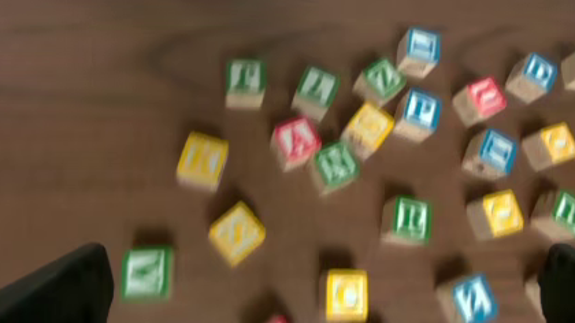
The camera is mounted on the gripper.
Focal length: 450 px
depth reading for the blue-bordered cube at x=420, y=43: 41 cm
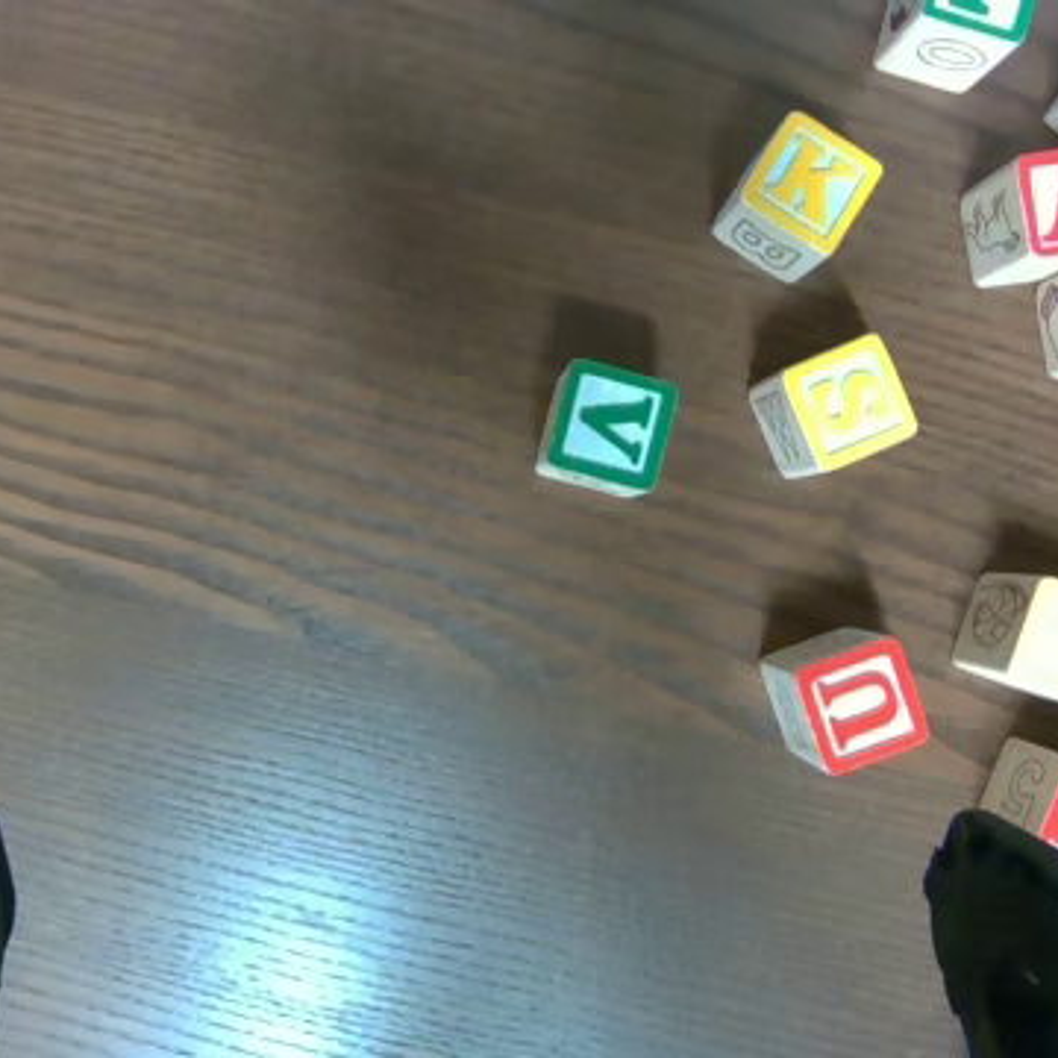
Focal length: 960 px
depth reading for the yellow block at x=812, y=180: 26 cm
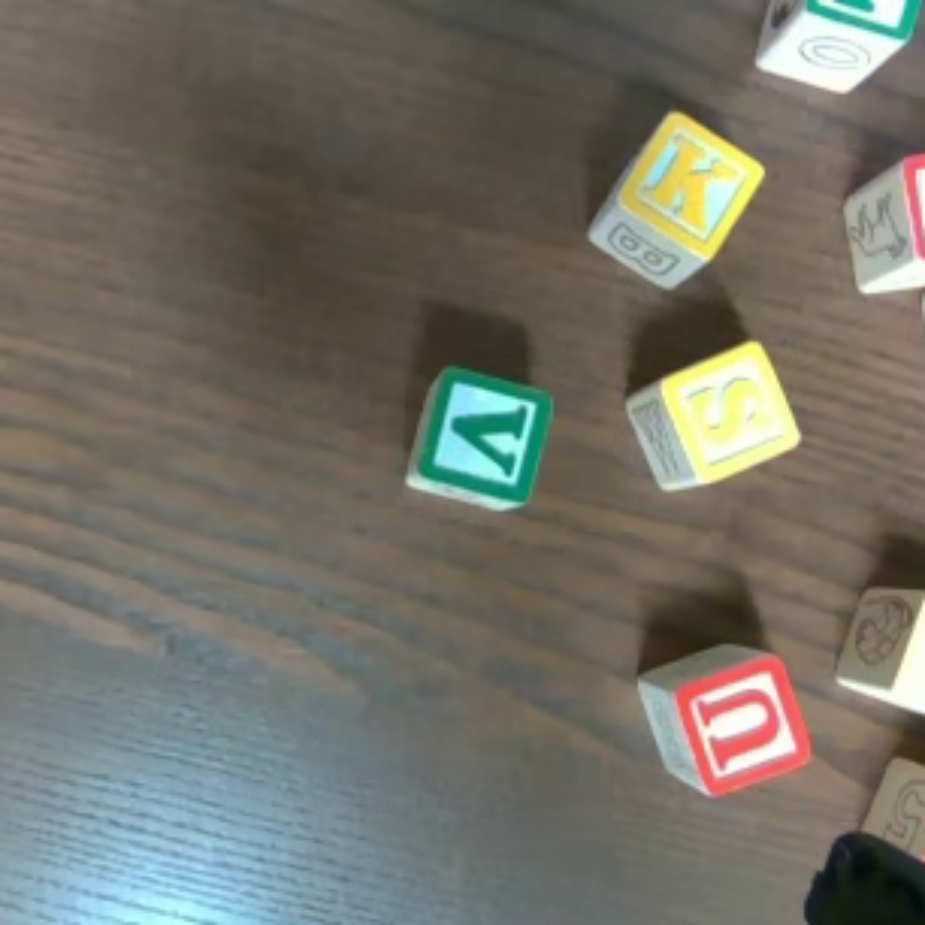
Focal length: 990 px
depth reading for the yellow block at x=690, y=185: 26 cm
